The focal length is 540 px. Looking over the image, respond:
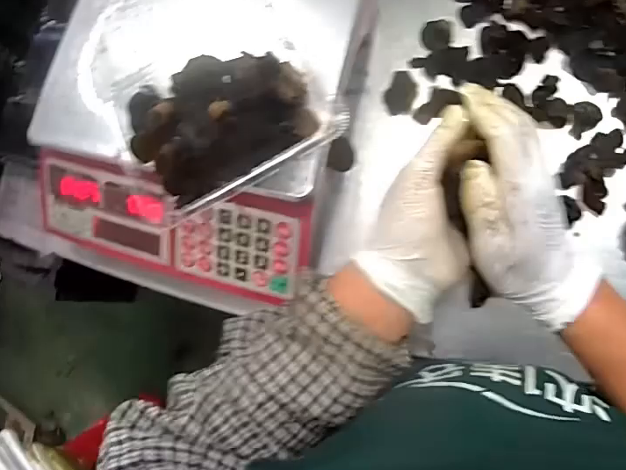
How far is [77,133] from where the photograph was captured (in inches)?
17.98

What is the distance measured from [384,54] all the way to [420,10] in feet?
0.212

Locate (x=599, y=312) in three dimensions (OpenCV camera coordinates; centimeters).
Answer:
(17.5, 5.3, 29.9)

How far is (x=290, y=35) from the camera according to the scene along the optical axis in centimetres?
42.6

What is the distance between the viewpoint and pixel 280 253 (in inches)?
18.17

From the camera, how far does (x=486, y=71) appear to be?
19.62 inches

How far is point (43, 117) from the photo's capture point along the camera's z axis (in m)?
0.475

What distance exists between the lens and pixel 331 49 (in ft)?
1.396

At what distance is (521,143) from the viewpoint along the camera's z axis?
11.71 inches

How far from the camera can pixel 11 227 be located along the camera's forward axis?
2.908 ft

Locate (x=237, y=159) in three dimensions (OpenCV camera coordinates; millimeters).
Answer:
(-57, -55, 400)

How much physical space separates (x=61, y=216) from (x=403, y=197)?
1.253 feet

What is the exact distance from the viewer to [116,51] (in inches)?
18.01

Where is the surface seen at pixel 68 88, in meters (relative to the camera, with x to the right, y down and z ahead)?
(-0.240, -0.131, 0.468)

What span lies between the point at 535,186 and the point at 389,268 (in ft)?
0.327
